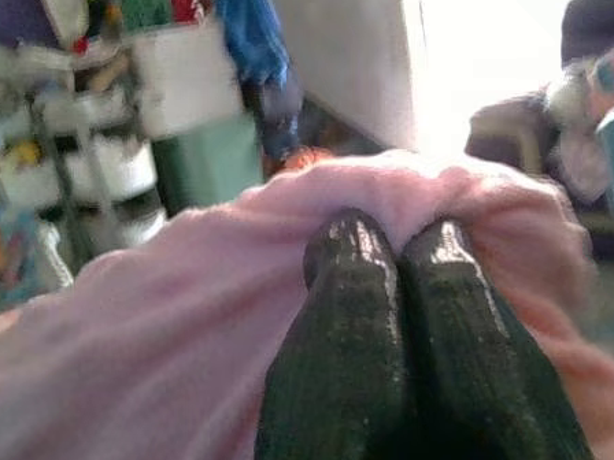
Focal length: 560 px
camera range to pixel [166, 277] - 5 inches
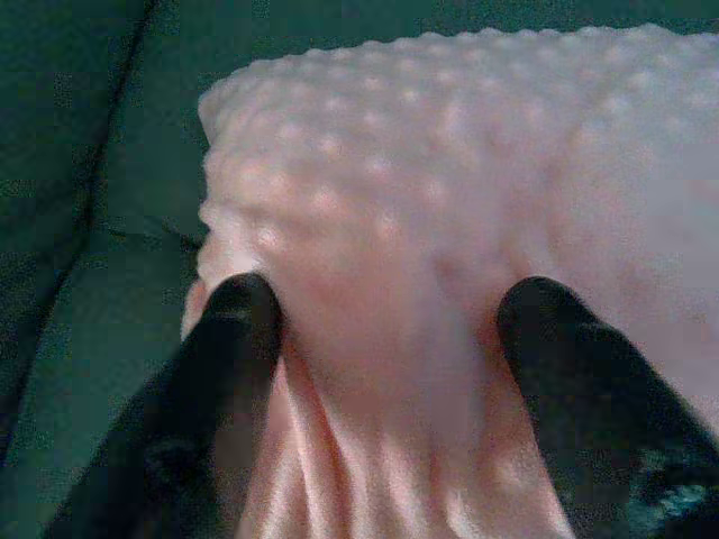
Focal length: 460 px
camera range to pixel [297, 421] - 4 inches
